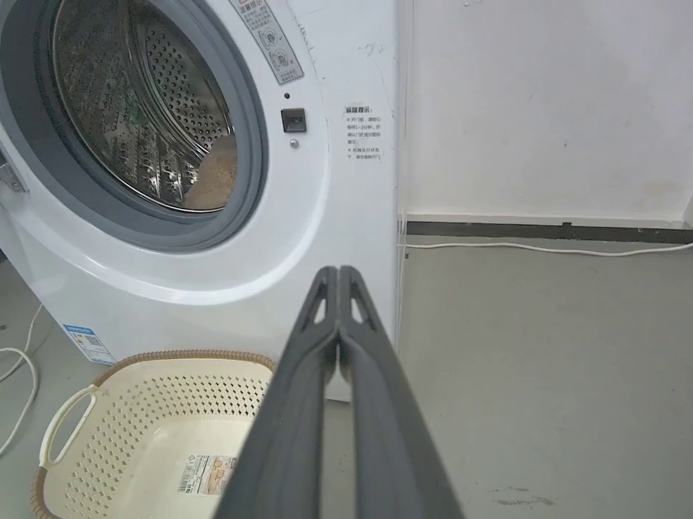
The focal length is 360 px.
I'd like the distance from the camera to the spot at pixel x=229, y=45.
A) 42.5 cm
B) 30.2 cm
B)
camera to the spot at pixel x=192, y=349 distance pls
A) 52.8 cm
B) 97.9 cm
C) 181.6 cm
A)
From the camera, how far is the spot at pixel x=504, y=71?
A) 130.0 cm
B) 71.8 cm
B)
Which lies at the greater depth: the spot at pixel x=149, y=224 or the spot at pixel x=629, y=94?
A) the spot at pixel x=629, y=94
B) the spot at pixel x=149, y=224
A)
